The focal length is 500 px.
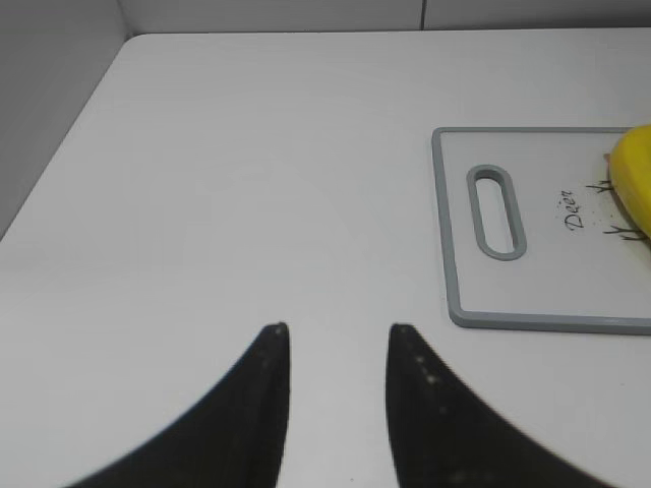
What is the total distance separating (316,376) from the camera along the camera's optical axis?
1.147 feet

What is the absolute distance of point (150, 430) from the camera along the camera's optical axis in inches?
13.10

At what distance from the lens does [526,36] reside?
0.631 m

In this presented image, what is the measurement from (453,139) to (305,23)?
30.7cm

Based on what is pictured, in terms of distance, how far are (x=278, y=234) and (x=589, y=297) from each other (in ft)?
0.816

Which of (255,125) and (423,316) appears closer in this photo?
(423,316)

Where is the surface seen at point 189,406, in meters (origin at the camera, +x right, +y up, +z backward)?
(-0.092, -0.121, -0.342)

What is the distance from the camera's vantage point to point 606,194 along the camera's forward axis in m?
0.438

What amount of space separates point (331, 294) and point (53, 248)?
249 mm

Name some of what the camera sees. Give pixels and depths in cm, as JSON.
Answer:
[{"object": "cutting board", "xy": [549, 316], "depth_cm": 36.4}]

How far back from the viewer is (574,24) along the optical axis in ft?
2.213

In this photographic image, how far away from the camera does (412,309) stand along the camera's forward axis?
1.243 feet

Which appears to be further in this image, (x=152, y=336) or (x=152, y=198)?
(x=152, y=198)

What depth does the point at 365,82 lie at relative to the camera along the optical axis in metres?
0.580

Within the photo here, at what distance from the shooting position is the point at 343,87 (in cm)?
57.6

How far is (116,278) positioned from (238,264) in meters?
0.101

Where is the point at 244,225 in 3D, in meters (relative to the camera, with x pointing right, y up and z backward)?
(-0.072, 0.002, -0.444)

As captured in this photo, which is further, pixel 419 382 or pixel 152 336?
pixel 152 336
